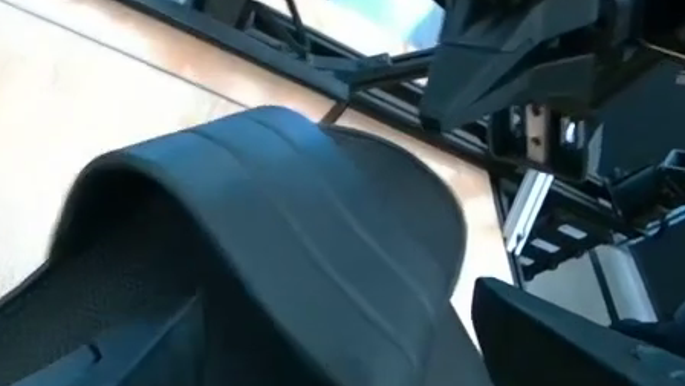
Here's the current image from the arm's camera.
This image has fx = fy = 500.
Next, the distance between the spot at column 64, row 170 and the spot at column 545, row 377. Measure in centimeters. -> roughly 32.0 cm
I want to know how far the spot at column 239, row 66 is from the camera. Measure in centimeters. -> Depth: 46.9 cm.
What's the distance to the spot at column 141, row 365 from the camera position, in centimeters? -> Somewhere near 6.6 cm.
